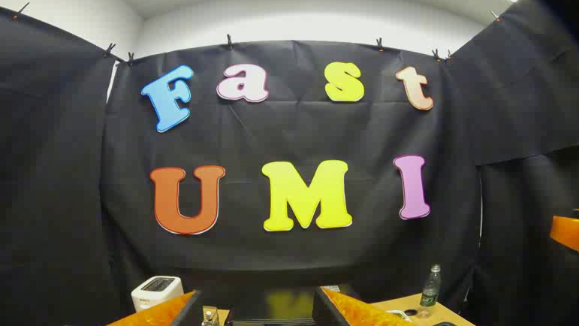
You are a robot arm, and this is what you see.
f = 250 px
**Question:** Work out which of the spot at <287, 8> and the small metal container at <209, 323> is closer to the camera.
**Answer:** the small metal container at <209, 323>

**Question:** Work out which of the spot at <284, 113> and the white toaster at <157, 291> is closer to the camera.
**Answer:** the white toaster at <157, 291>

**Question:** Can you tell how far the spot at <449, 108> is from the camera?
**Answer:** roughly 100.8cm

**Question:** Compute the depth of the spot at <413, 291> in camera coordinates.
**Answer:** roughly 79.5cm

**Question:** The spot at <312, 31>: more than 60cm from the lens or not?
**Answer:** yes

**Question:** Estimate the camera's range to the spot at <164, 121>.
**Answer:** roughly 93.2cm

